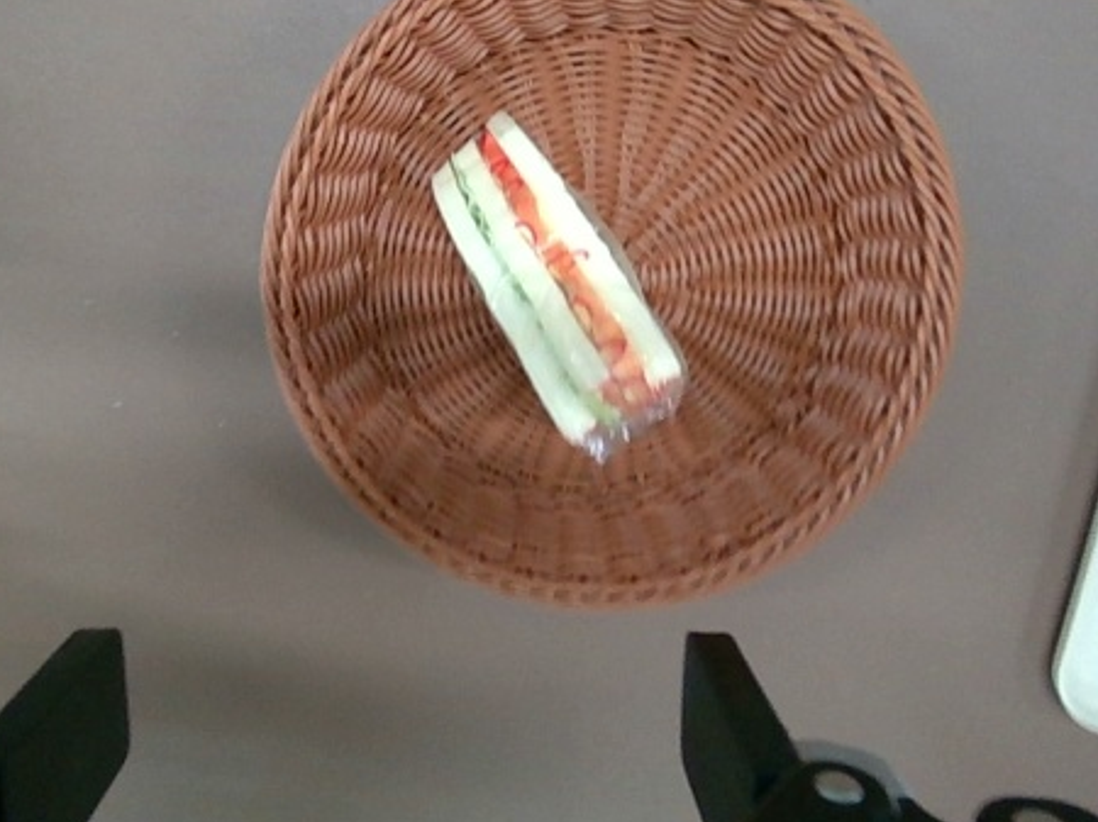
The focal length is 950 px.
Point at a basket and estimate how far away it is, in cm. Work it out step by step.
Pixel: (728, 110)
Opposite edges: (349, 46), (877, 478)
Size in pixels = sqrt((877 - 349)^2 + (478 - 46)^2) = 682 px
Actual size ≈ 29.0 cm
Distance from the camera = focal length * actual size / size in pixels = 950 * 29.0 / 682 = 40.4 cm
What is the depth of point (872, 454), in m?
0.409
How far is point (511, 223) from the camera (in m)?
0.380
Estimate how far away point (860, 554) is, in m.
0.478
